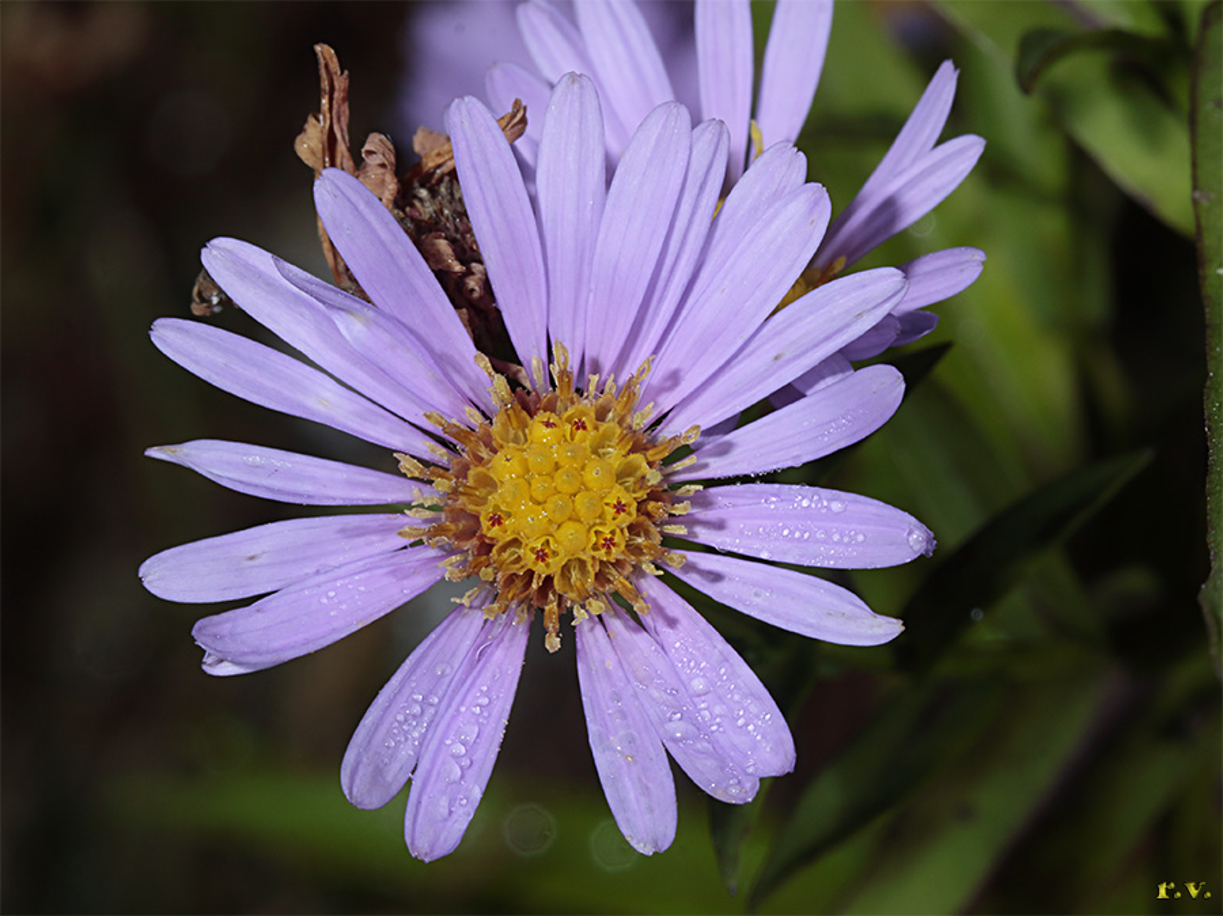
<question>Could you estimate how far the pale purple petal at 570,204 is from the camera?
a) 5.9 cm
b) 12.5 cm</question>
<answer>a)</answer>
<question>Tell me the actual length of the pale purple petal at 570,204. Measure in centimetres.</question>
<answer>1.1 cm</answer>
